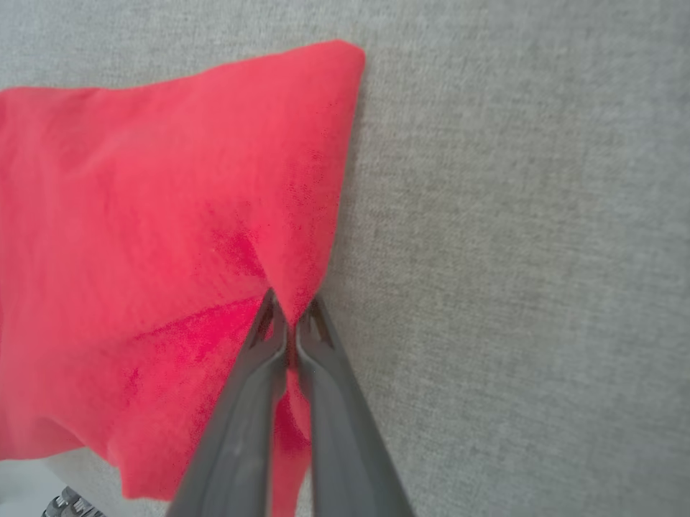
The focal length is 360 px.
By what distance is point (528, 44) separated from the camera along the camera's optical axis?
0.306ft

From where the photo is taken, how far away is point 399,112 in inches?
4.02

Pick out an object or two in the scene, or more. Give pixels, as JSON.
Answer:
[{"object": "garment", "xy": [132, 236]}]

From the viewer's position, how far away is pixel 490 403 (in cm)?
9.7

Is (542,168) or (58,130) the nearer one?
(542,168)

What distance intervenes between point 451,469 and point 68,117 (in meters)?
0.174

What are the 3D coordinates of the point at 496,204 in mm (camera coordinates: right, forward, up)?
(38, 95, 14)

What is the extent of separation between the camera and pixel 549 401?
0.093 m

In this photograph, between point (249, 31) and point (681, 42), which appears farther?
point (249, 31)

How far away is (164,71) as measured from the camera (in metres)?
0.129

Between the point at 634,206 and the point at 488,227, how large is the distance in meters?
0.031

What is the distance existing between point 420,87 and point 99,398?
15.9 cm

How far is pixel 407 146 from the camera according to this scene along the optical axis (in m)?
0.101

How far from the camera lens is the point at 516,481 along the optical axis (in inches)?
3.80

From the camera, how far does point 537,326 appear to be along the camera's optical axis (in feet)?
0.306

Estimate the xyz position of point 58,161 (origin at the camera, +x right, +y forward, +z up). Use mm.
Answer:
(-105, 116, 36)

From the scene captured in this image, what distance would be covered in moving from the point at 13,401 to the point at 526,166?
22.7cm

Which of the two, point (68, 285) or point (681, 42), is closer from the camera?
point (681, 42)
